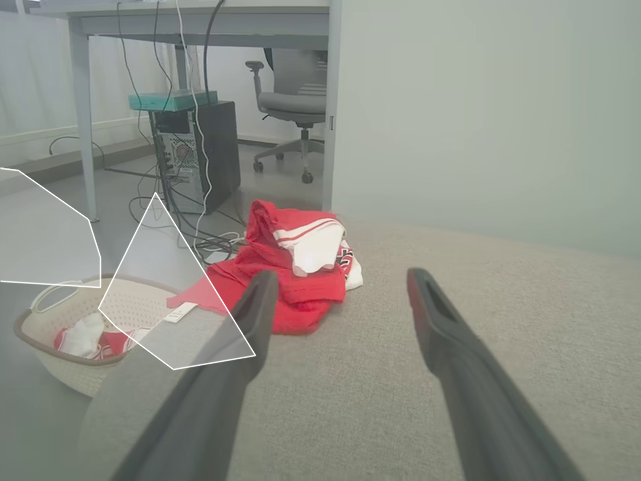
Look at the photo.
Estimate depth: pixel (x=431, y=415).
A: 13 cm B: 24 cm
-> B
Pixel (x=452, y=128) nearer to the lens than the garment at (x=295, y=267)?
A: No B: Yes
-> A
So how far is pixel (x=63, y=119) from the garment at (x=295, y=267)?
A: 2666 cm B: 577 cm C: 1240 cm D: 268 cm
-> D
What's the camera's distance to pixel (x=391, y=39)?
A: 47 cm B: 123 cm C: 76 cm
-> C
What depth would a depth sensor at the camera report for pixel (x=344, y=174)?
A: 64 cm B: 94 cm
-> B
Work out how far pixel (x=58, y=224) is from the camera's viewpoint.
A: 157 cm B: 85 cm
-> A
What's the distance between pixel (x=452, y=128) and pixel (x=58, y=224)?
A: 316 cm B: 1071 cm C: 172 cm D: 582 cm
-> C
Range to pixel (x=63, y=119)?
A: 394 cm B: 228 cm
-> B
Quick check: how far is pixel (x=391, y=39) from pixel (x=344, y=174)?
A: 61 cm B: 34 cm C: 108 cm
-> B
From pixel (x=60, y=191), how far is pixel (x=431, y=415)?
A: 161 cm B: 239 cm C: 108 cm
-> B
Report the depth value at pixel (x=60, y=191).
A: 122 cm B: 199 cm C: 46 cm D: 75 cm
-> B
